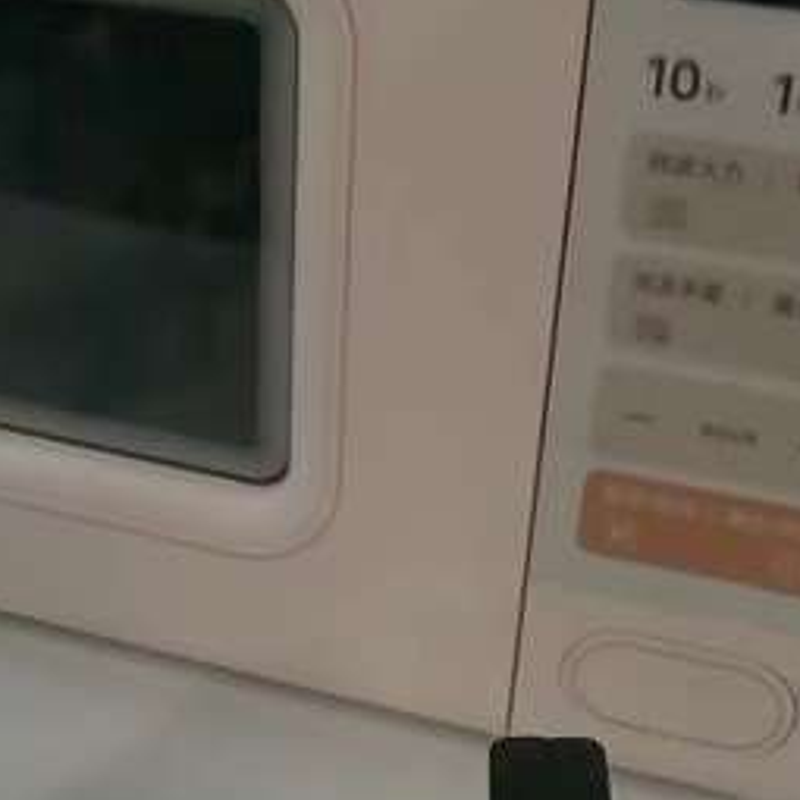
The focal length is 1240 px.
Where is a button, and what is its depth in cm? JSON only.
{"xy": [635, 682], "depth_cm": 30.4}
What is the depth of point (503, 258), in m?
0.27
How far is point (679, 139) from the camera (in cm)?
24.9
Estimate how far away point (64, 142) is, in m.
0.29
